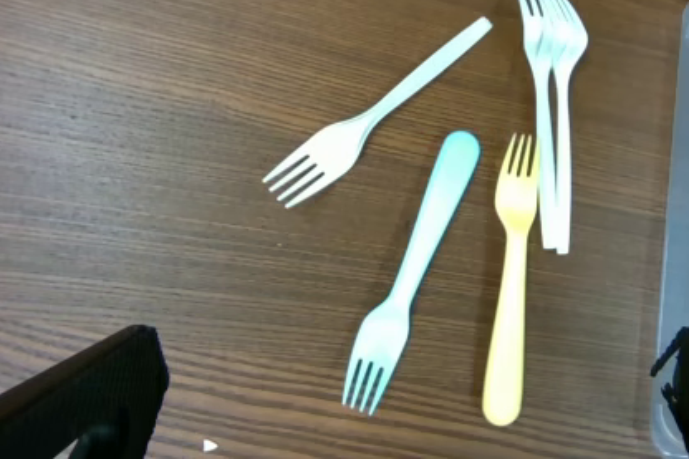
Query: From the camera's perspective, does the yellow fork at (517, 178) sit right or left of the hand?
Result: right
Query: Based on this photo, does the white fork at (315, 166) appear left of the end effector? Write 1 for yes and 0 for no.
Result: 1
